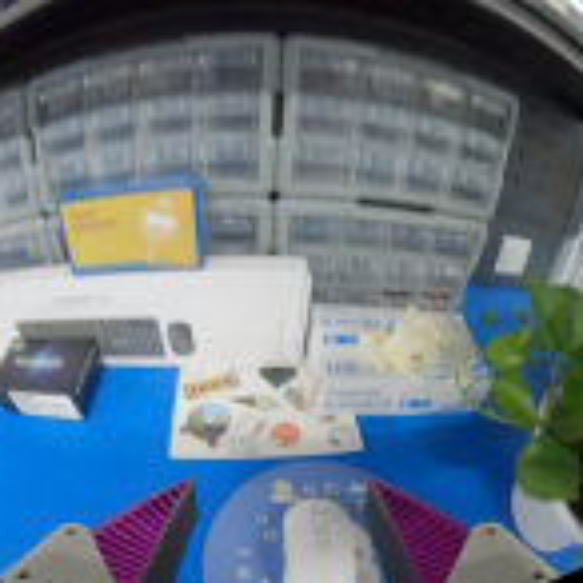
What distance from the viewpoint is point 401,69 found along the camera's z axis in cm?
29.3

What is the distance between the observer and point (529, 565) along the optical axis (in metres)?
0.06

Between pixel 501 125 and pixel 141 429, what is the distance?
55.2 centimetres

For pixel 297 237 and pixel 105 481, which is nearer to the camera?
pixel 105 481

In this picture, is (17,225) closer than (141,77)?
No

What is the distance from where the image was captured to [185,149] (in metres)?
0.34

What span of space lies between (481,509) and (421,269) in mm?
310

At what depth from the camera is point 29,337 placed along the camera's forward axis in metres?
0.37

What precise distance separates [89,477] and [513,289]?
0.84 m

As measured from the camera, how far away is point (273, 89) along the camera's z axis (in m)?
0.31

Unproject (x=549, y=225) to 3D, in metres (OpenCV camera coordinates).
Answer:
(0.542, -0.167, 0.577)

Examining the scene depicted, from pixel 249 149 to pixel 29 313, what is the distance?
1.094ft

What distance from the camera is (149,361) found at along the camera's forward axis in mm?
413

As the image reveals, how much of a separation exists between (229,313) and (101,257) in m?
0.15

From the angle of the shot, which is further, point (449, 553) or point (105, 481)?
point (105, 481)

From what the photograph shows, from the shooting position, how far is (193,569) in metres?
0.23

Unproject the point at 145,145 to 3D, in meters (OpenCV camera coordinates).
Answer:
(-0.152, -0.163, 0.330)

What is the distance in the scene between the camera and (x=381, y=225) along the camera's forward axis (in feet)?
1.34

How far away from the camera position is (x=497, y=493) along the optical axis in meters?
0.30

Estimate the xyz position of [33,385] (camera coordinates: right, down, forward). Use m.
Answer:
(-0.301, 0.096, 0.315)

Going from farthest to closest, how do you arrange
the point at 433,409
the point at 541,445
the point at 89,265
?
the point at 433,409
the point at 89,265
the point at 541,445

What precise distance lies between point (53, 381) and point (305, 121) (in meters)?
0.39

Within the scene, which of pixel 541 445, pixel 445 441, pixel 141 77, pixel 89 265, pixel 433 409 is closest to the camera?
pixel 541 445
